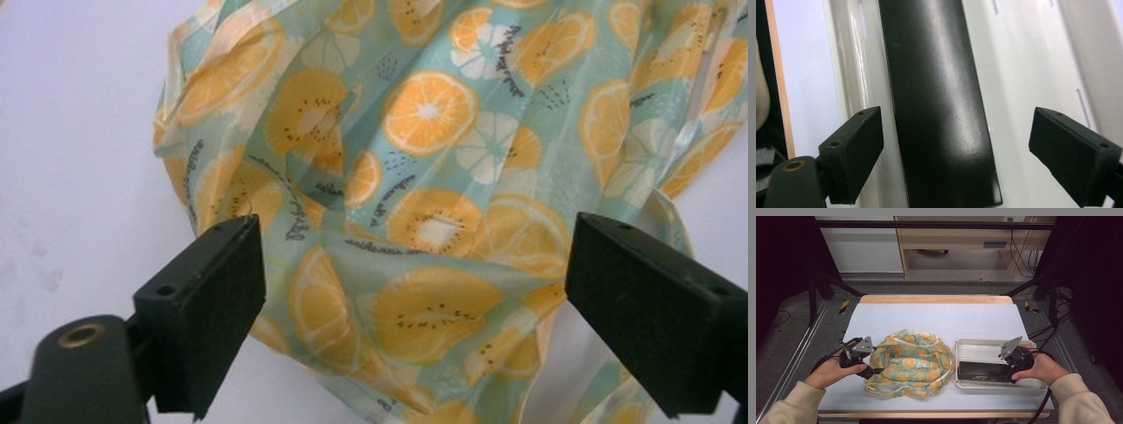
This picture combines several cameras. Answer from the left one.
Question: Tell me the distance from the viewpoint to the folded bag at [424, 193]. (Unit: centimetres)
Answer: 19.7

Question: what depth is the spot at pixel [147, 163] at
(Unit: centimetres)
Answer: 22.4

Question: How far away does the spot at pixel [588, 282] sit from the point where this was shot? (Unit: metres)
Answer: 0.089

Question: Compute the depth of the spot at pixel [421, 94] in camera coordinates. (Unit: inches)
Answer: 8.5

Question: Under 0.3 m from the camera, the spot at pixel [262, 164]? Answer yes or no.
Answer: yes

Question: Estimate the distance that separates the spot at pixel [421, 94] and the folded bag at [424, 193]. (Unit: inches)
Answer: 2.3

